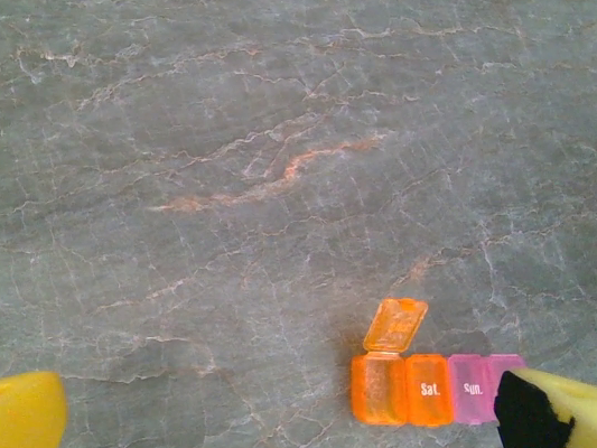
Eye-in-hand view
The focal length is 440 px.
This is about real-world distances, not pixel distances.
Give me the direct distance from the point at (562,325) to the point at (389,438). About 16.7 cm apart.
What depth would a depth sensor at the camera report for the point at (33,2)? About 28.6 cm from the camera.
Report the depth value at the point at (562,325). It's about 33.9 cm away.
What's the camera depth reading for the point at (389,438)? I'd estimate 27.3 cm.
If I'm looking through this camera, how far away is the point at (437,240)? The point at (437,240) sits about 32.8 cm away.
What is the distance between the camera and the point at (534,251)? About 35.3 cm.
Tell me how far it is between the point at (102,344) and the point at (534,251). Looks like 31.8 cm.
